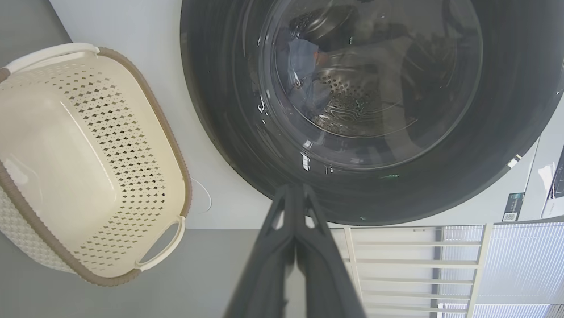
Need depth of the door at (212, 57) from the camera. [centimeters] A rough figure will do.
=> About 36 cm from the camera.
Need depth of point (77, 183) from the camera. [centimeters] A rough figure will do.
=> About 46 cm from the camera.
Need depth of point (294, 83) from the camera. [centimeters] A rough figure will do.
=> About 45 cm from the camera.
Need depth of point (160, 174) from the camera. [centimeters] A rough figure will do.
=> About 50 cm from the camera.
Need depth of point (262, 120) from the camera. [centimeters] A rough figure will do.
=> About 41 cm from the camera.
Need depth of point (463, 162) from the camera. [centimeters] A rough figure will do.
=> About 36 cm from the camera.
